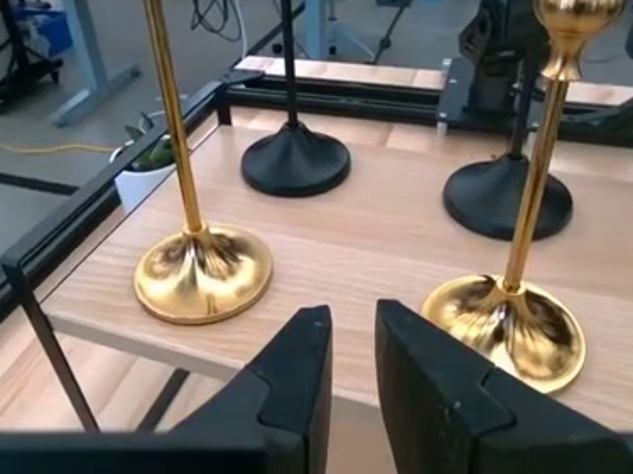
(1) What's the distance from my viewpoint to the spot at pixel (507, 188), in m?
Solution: It's roughly 0.285 metres from the lens.
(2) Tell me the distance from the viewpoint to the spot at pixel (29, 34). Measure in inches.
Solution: Somewhere near 113.9 inches.
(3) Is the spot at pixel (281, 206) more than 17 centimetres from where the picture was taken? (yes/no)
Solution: Yes
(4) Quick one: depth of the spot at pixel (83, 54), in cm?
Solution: Roughly 275.9 centimetres from the viewpoint.
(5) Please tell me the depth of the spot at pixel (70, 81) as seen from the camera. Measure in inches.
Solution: Depth: 118.0 inches.
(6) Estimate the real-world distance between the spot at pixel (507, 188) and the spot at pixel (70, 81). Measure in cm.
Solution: It's about 320.0 centimetres.
